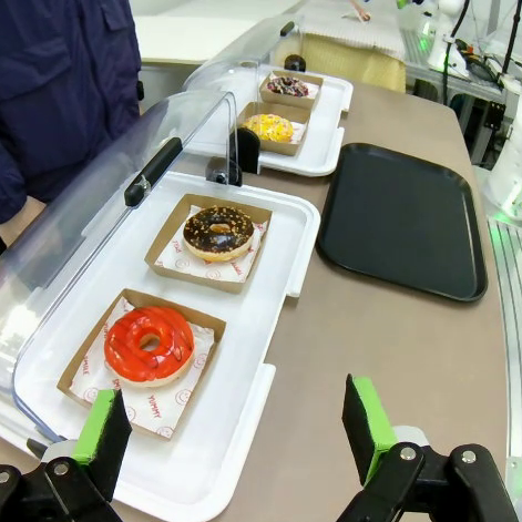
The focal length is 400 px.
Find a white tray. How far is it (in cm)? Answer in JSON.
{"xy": [180, 479], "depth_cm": 34.9}
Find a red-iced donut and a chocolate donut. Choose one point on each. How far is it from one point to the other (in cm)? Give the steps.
Red-iced donut: at (141, 366), depth ≈ 39.7 cm
Chocolate donut: at (219, 232), depth ≈ 53.7 cm
Difference across the image ≈ 17.1 cm
Depth difference = 53.7 - 39.7 = 14.0 cm
Distance = √(difference across the image² + depth difference²) = √(17.1² + 14.0²) = 22.1 cm
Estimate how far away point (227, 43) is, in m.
1.140
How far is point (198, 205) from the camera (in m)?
0.585
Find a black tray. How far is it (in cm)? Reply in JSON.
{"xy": [399, 221], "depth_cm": 58.4}
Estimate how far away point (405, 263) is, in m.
0.526
